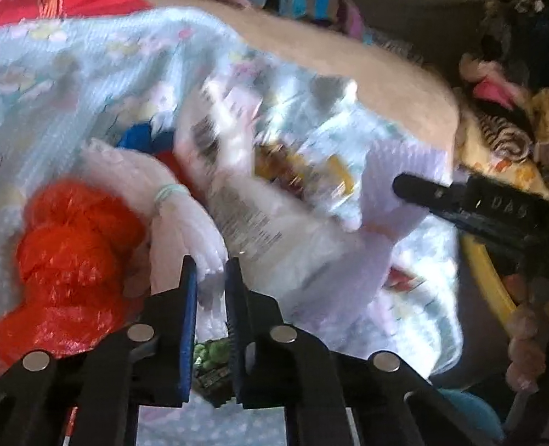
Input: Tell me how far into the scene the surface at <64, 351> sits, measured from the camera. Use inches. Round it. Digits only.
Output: 4
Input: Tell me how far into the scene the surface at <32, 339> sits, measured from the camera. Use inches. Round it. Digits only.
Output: 4
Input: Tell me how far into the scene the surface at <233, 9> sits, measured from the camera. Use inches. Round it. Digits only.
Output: 35
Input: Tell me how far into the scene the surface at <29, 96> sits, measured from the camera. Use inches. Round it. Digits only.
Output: 10
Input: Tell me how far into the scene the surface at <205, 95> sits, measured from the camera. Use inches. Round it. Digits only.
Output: 8
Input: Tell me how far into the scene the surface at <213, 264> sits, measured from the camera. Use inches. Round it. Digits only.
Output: 5
